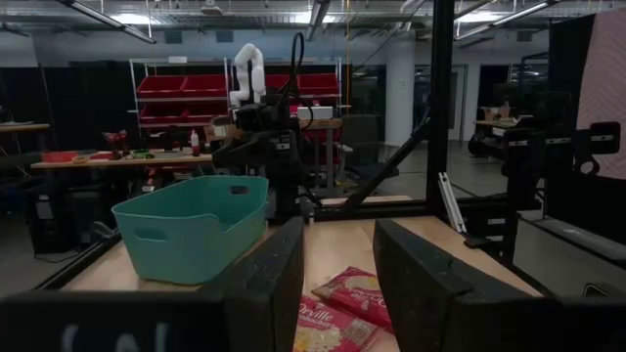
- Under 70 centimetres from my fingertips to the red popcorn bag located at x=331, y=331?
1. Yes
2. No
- 1
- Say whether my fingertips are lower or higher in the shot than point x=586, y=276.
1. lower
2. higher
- 2
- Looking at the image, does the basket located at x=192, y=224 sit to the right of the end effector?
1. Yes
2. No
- 2
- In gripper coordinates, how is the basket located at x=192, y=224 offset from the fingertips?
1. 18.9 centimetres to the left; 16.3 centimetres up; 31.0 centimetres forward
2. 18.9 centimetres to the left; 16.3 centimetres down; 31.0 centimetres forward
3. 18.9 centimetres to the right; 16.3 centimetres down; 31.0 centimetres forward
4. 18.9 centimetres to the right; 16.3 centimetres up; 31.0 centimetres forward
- 2
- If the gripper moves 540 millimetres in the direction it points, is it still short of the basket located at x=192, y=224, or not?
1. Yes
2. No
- 2
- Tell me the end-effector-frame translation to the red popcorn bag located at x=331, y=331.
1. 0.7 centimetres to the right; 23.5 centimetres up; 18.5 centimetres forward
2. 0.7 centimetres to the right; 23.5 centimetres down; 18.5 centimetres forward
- 2
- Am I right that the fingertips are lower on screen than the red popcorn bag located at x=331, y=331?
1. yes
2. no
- 2
